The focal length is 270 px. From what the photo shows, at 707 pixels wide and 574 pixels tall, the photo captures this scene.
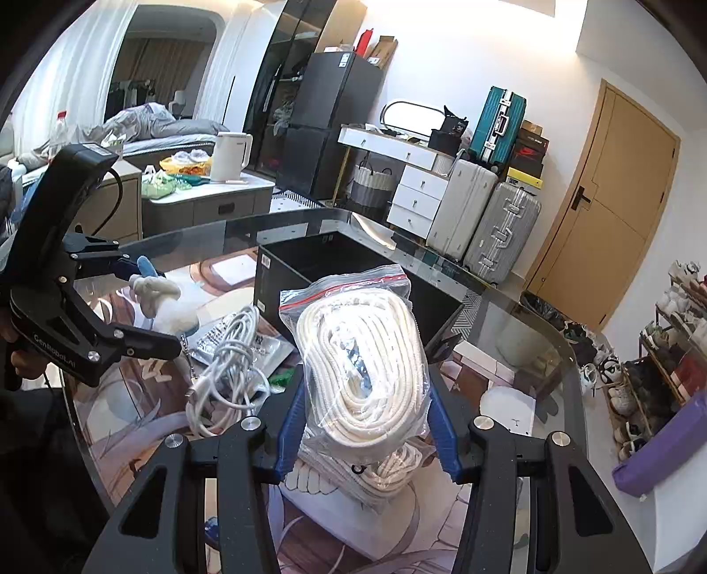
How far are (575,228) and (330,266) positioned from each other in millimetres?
2281

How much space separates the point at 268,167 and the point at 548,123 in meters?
2.682

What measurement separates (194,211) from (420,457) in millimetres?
996

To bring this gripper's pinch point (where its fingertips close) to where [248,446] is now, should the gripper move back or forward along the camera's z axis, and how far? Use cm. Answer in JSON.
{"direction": "back", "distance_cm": 6.5}

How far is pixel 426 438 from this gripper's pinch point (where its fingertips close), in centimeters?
11.8

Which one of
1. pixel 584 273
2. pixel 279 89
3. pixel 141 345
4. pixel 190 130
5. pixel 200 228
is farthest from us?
pixel 279 89

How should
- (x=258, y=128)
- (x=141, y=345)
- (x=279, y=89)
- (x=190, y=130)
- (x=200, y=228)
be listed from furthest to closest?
1. (x=258, y=128)
2. (x=279, y=89)
3. (x=190, y=130)
4. (x=200, y=228)
5. (x=141, y=345)

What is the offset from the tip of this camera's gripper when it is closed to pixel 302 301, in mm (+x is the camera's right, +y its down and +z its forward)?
(-37, -39, 20)

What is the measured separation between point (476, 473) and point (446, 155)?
6.515 feet

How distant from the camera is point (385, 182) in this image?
6.520 ft

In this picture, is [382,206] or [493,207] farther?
[382,206]

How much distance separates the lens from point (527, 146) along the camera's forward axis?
4.641 feet

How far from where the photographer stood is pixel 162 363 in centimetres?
17.7

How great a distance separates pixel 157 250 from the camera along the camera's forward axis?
11.90 inches

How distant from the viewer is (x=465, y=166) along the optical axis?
5.127 ft

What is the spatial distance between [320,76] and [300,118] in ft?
1.470

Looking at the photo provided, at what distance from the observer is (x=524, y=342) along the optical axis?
41.0 cm

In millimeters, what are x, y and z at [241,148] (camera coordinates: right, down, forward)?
(-537, -672, 927)

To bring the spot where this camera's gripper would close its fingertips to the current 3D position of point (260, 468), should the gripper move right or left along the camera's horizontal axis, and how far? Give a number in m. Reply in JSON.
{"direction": "left", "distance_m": 0.030}

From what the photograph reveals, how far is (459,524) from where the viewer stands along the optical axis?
143mm

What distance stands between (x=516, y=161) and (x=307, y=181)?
67.29 inches

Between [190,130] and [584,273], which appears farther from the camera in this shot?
[584,273]

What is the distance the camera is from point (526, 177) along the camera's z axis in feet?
4.800

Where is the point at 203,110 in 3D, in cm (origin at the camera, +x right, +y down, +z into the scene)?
(-207.3, -246.7, 228.6)

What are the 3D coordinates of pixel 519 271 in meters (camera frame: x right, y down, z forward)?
(1.325, -0.294, 2.074)

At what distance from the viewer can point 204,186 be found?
862 mm

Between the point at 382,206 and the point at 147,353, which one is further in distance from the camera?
the point at 382,206
